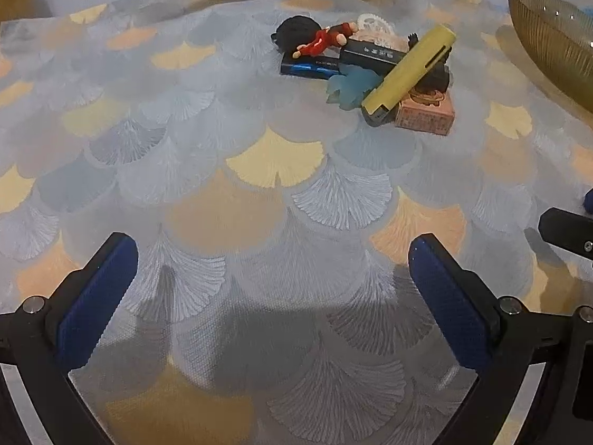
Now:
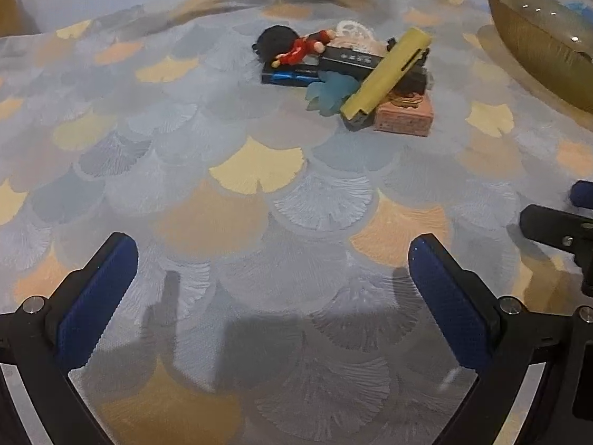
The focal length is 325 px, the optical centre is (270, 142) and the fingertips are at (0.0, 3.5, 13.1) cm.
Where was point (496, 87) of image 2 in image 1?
[513, 89]
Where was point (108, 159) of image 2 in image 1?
[120, 146]
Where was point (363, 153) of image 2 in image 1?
[384, 150]
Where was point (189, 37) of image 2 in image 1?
[205, 24]
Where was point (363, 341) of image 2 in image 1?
[379, 344]
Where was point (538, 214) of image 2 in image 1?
[560, 218]
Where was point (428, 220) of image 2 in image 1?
[446, 221]
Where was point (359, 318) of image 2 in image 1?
[376, 320]
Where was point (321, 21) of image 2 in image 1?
[340, 13]
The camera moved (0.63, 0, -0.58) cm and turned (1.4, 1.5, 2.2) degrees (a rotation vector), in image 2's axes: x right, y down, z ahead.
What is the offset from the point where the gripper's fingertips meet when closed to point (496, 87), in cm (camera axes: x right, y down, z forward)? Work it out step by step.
Match in image 1: (513, 89)
Lens distortion: too large to triangulate
Depth: about 25.5 cm
Right of the camera: about 21.8 cm
Down from the camera: about -5.3 cm
Offset = (right, down, depth) - fingertips = (21.8, -5.3, 25.5) - (0.0, 3.5, 13.1) = (21.8, -8.8, 12.4) cm
Between the fingers? no
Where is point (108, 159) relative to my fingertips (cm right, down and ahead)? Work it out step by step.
Match in image 1: (120, 146)
Lens distortion: too large to triangulate
Depth: about 19.8 cm
Right of the camera: about -10.8 cm
Down from the camera: about 1.1 cm
Offset = (right, down, depth) - fingertips = (-10.8, 1.1, 19.8) - (0.0, 3.5, 13.1) = (-10.8, -2.4, 6.7) cm
Between the fingers? no
